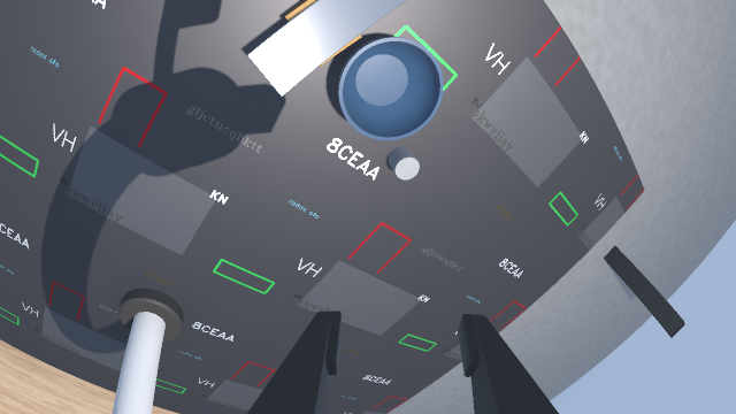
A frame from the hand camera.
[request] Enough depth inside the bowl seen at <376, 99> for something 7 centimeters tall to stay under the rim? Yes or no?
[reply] no
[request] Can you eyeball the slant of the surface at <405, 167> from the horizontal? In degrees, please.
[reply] 1 deg
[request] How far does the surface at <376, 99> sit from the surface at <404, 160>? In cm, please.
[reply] 6 centimeters
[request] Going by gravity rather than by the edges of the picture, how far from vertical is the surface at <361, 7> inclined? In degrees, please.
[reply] 77 deg
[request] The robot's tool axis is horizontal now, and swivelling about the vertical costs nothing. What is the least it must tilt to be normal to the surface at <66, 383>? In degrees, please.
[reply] 0 deg
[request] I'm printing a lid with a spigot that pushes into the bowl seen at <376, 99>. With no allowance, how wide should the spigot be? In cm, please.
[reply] 8 centimeters
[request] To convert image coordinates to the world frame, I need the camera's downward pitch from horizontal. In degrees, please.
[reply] 54 deg
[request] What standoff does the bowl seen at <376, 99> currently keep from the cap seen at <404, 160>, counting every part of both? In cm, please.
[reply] 3 centimeters
